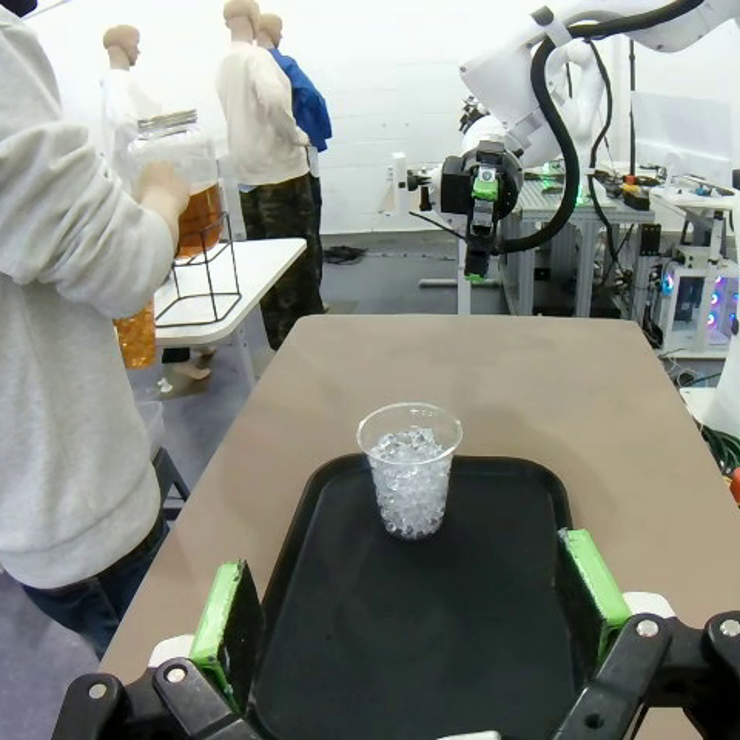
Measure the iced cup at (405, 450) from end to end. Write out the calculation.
Real span: about 12.1 cm
Edge pixels: (387, 529), (417, 403)
Span in the image = sqrt((417 - 387)^2 + (529 - 403)^2) = 130 px
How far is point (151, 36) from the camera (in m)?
3.43
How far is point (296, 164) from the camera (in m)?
2.15
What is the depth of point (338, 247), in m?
4.15
